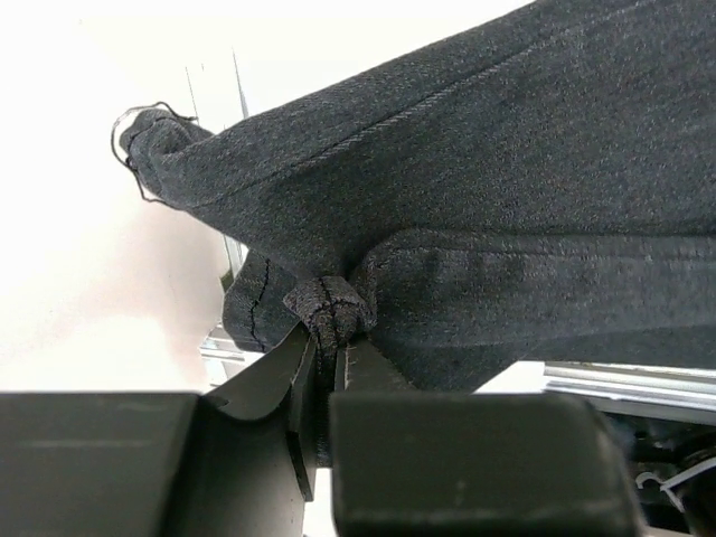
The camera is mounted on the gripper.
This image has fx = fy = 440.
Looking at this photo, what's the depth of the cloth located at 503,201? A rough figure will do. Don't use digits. Fifteen centimetres
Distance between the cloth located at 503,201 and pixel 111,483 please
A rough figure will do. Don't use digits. Fourteen centimetres
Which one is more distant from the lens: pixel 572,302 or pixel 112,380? Pixel 112,380
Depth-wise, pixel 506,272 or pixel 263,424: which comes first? Pixel 263,424
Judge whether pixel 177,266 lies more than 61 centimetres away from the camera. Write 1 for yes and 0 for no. 0
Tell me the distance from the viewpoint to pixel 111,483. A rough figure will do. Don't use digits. Three centimetres
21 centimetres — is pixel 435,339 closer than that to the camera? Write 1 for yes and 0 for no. 1
